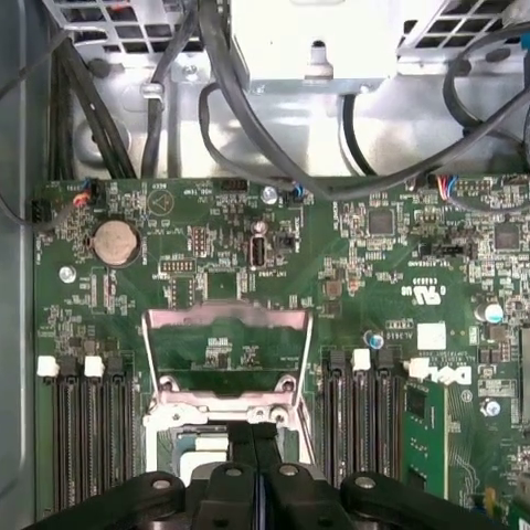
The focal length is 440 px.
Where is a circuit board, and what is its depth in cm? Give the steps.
Location: (402, 271)
Opposite edges: (36, 347), (519, 344)
Size in pixels = √((519 − 36)² + (347 − 344)²) = 483 px
Physical size ≈ 22.4 cm
Depth = focal length × physical size ÷ size in pixels = 440 × 22.4 ÷ 483 = 20.4 cm
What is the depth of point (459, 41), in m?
0.20
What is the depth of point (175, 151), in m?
0.22
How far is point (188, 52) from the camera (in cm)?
20.8
